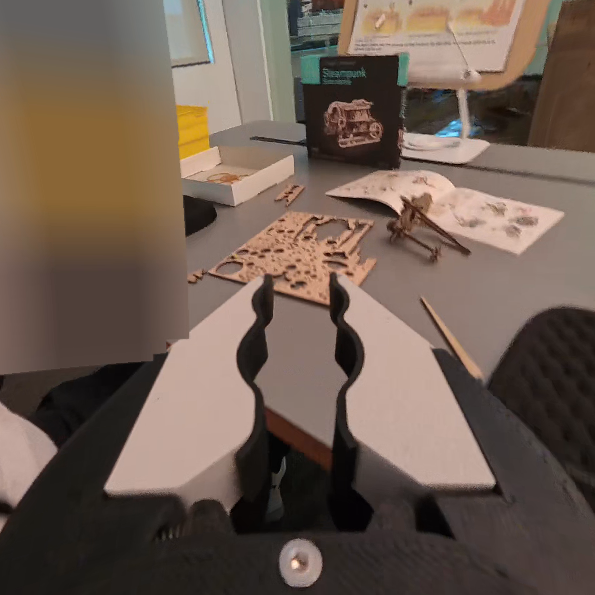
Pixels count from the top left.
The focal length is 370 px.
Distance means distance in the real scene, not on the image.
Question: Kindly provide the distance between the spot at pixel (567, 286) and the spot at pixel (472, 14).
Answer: Roughly 18.7 in

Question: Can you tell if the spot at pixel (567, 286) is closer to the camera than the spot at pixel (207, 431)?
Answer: Nope

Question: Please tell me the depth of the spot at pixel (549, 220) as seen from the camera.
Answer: Roughly 18.1 in

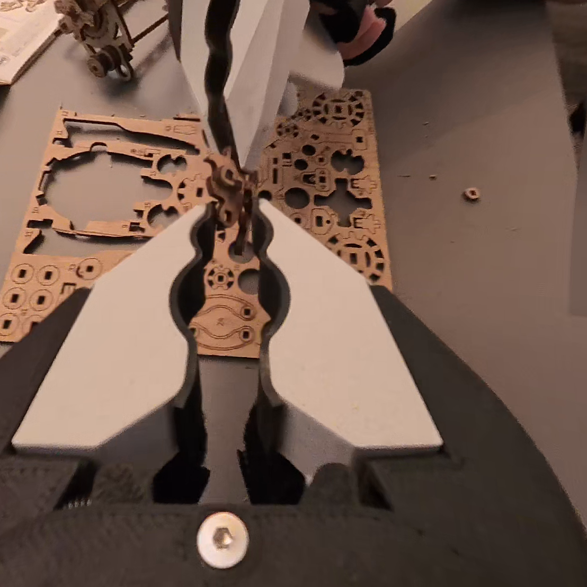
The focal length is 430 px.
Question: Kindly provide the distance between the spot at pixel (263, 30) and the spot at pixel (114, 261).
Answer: Roughly 4.7 in

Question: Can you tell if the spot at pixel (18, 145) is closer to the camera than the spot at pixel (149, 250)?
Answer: Nope

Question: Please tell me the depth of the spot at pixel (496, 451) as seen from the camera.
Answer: Roughly 2.8 in

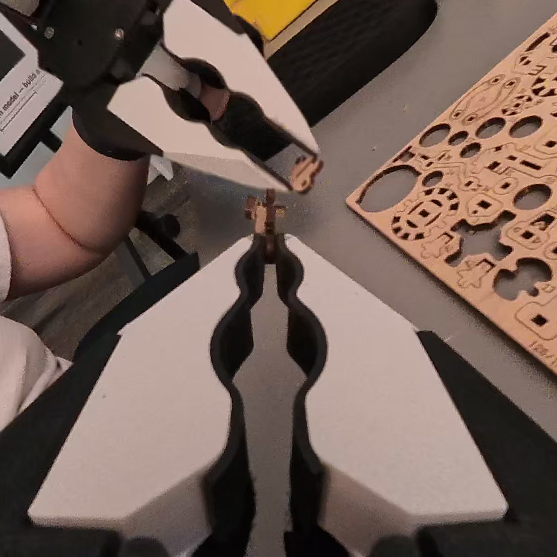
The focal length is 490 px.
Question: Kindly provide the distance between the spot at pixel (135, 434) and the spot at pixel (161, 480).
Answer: Roughly 0.4 in

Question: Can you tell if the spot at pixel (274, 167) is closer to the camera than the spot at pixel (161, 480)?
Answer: Nope

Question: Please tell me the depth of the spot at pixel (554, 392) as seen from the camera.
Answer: Roughly 5.6 in

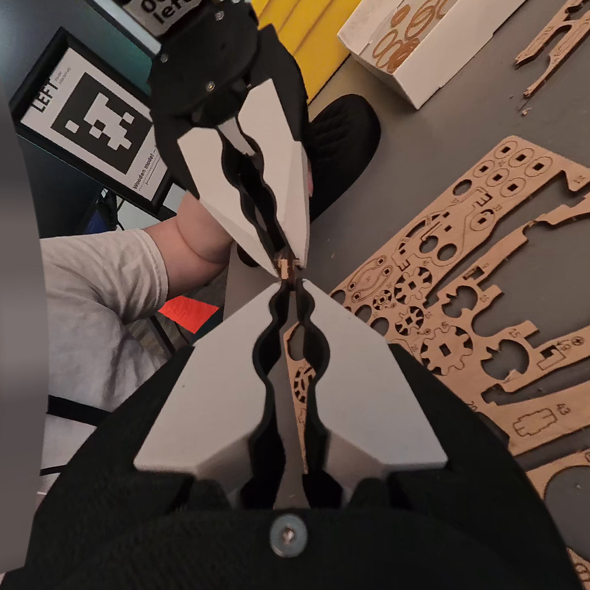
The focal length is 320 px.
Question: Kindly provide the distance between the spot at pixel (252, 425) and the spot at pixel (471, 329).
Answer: Roughly 4.3 in

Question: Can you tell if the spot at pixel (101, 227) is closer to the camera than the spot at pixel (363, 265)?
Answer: Nope

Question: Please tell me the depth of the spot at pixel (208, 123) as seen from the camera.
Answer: Roughly 7.8 in

